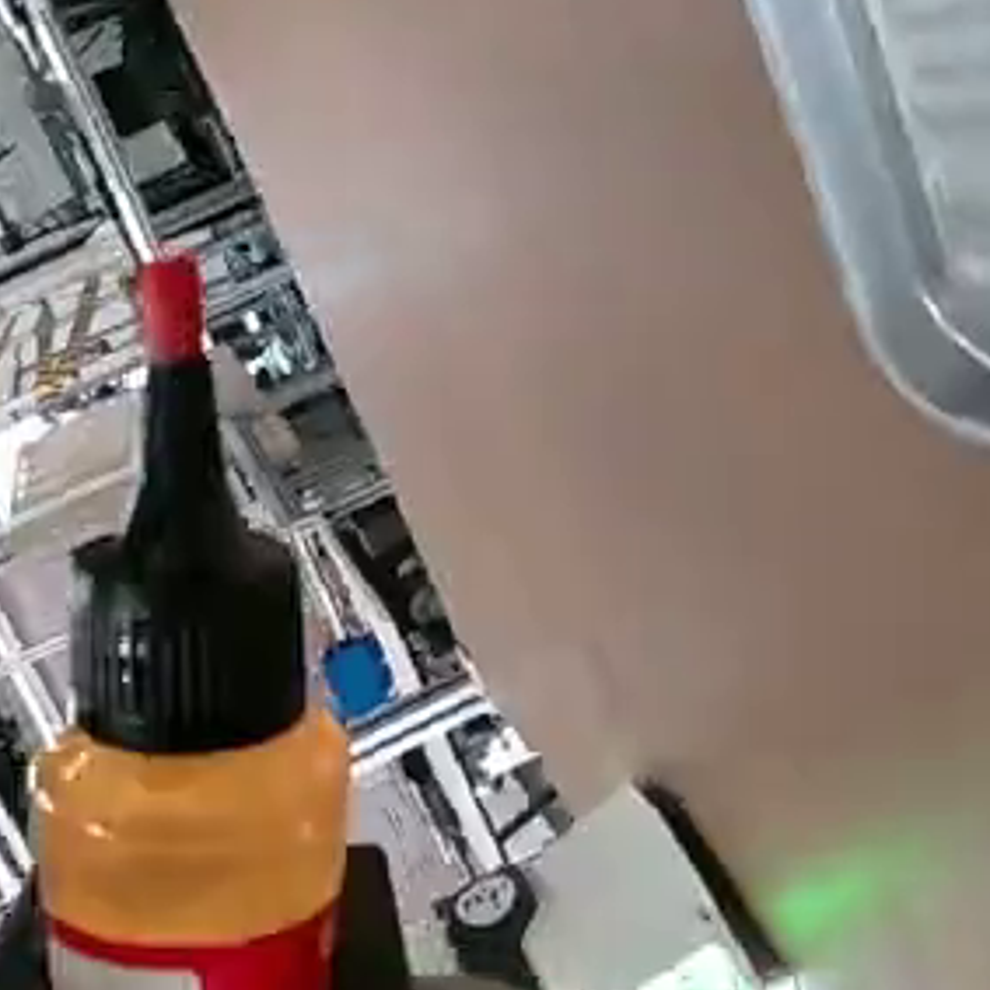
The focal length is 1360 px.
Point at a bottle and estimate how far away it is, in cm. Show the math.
Pixel: (194, 792)
Edges: (40, 757), (348, 757)
Apparent size = 348 − 40 = 308 px
Real size ≈ 2.8 cm
Depth = focal length × real size ÷ apparent size = 1360 × 2.8 ÷ 308 = 12.4 cm
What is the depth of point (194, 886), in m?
0.11
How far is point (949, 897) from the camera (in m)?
0.44
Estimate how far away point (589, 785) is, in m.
1.04
